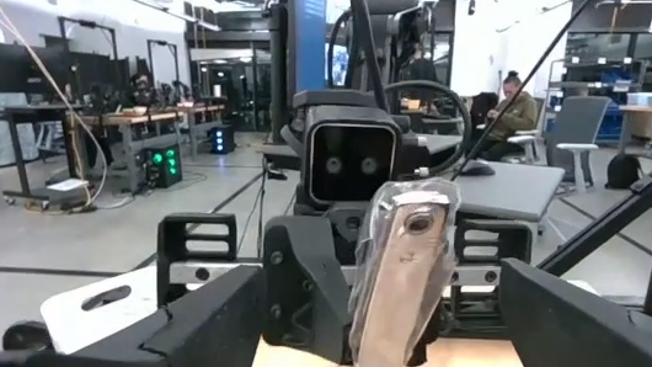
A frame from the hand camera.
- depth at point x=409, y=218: 7.8 centimeters
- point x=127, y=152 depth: 434.0 centimeters
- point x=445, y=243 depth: 8.3 centimeters
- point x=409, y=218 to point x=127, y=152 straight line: 477.4 centimeters
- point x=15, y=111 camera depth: 368.5 centimeters
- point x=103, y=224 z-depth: 345.9 centimeters
